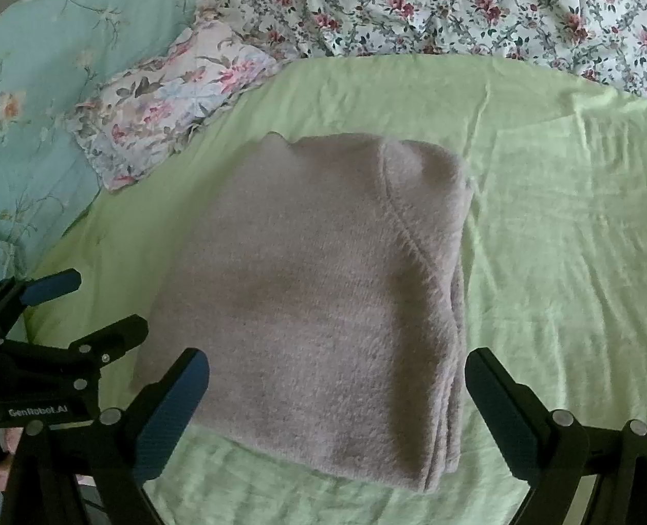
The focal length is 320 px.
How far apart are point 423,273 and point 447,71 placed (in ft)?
1.269

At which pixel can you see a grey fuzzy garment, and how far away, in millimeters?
(329, 313), 183 millimeters

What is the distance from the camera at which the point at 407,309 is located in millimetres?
172

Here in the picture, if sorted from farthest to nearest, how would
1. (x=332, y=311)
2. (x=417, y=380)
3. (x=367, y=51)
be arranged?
(x=367, y=51) → (x=332, y=311) → (x=417, y=380)

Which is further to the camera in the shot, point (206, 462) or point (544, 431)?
point (206, 462)

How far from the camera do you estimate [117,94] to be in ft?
1.449

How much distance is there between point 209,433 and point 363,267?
0.552 ft

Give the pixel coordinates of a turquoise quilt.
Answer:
[31,77]

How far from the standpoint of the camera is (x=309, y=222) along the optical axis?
0.227 metres

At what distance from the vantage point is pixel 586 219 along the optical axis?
219mm

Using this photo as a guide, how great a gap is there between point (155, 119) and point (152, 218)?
0.712ft

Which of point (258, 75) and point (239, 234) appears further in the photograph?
point (258, 75)

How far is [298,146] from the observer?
35.5 cm

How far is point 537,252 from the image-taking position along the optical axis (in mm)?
220

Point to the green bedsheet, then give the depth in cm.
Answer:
(596, 256), 19.6 cm

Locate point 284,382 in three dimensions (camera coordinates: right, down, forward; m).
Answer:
(-0.023, 0.069, 0.172)

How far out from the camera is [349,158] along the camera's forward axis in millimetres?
277

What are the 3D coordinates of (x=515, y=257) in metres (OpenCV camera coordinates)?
(0.155, -0.004, 0.223)

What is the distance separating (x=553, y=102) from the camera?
0.304 meters

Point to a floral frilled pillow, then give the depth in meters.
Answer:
(170, 102), 0.481 meters

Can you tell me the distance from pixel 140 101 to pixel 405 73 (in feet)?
1.534
